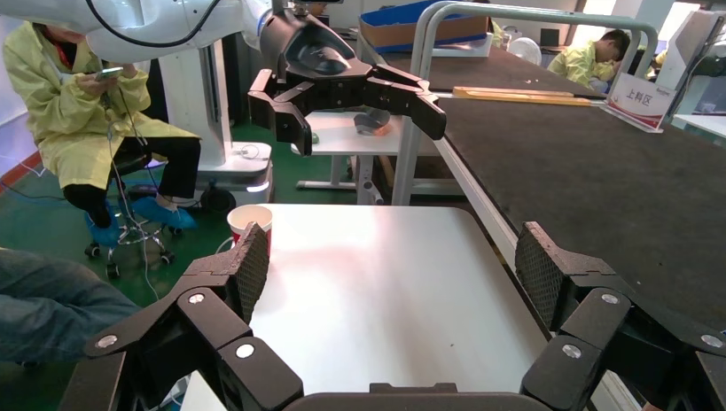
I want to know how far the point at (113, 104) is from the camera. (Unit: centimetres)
The camera is 155.4 cm from the point at (113, 104).
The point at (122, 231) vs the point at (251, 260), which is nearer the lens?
The point at (251, 260) is nearer.
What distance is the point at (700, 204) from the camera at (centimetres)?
59.2 cm or so.
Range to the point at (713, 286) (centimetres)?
Depth: 43.7 cm.
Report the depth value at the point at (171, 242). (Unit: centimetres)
The point at (171, 242) sits about 202.9 cm away.
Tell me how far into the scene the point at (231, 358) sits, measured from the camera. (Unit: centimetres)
Approximately 7.8 cm.
